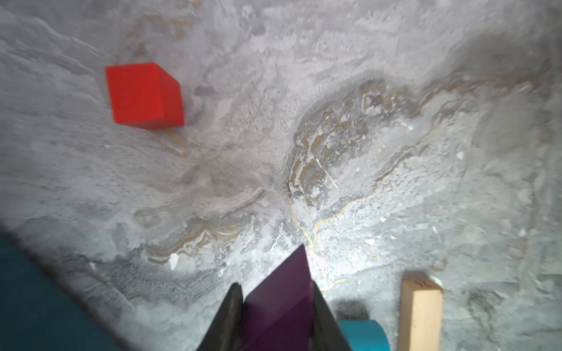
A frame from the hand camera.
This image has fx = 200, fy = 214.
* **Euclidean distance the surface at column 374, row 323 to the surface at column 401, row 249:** 5.7 centimetres
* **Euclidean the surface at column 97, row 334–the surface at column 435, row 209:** 27.3 centimetres
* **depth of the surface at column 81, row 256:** 14.7 centimetres
